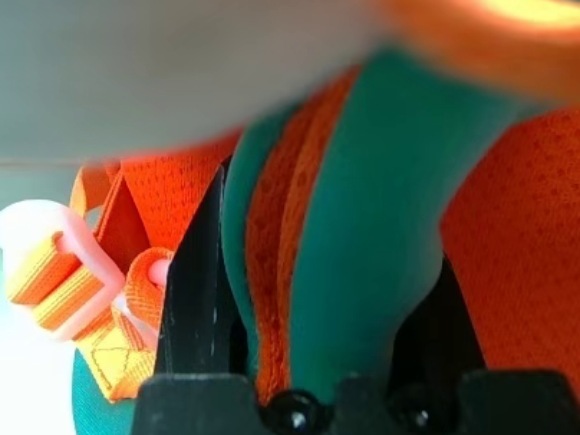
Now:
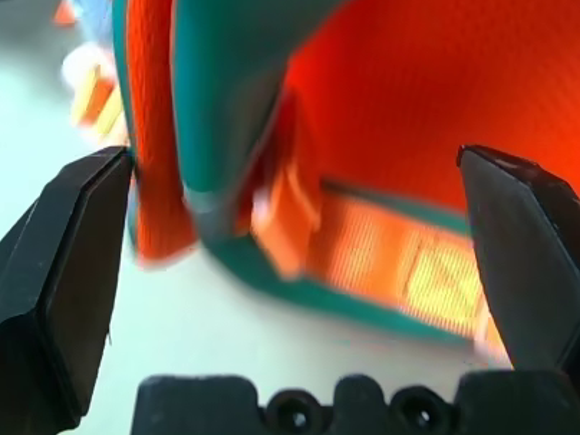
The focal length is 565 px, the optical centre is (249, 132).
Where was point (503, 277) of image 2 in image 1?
on the gripper
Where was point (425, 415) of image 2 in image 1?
on the gripper
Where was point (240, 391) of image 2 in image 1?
on the gripper
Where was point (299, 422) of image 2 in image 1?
on the gripper
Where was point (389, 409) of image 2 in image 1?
on the gripper
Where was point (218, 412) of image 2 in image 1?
on the gripper
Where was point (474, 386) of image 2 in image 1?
on the gripper
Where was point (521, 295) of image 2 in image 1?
on the gripper
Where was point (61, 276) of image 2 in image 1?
on the gripper
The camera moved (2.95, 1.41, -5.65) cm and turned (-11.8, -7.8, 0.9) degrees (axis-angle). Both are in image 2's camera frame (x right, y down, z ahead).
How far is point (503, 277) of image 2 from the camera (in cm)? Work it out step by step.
Same point in image 1: it moves with the camera, so can't triangulate
Estimated depth ≈ 10.3 cm
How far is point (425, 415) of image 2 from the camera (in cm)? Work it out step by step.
Same point in image 1: it moves with the camera, so can't triangulate
Estimated depth ≈ 6.0 cm
